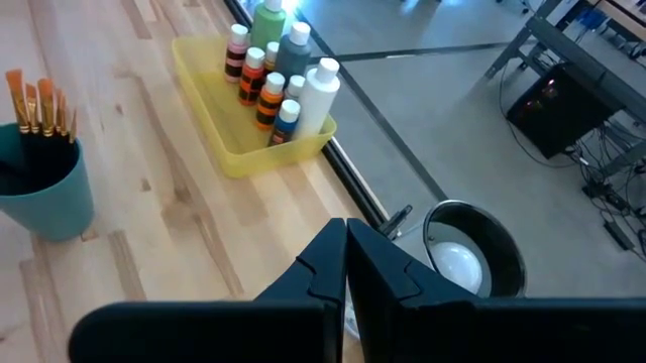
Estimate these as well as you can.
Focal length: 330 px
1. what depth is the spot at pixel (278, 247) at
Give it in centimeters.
~45 cm
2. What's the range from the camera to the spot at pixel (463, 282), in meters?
~0.29 m
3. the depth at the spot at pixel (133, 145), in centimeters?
~47 cm
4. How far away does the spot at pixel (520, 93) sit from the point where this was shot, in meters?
~2.81 m
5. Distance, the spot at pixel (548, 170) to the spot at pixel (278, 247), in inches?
~97 in
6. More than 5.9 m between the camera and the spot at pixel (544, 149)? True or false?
False
